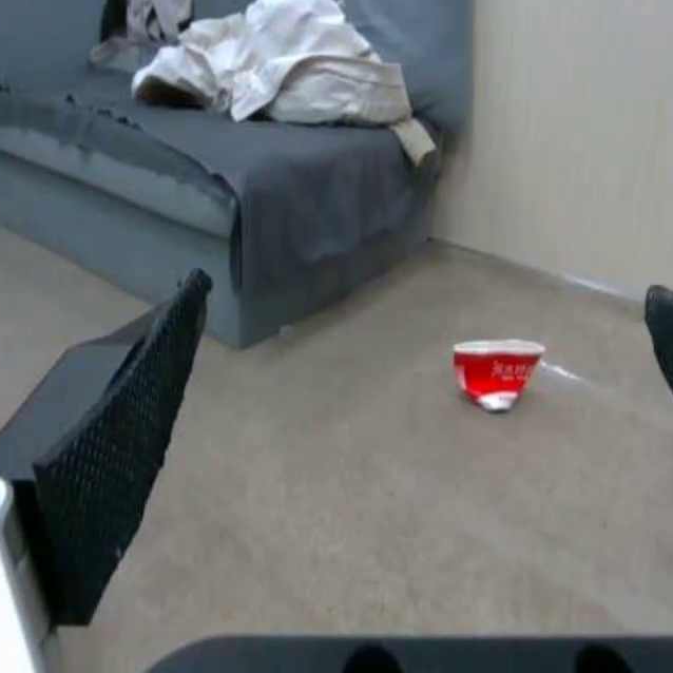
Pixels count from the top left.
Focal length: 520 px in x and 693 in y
- What's the overall length of the crushed red cup at (495, 369)?
- 13.5 cm
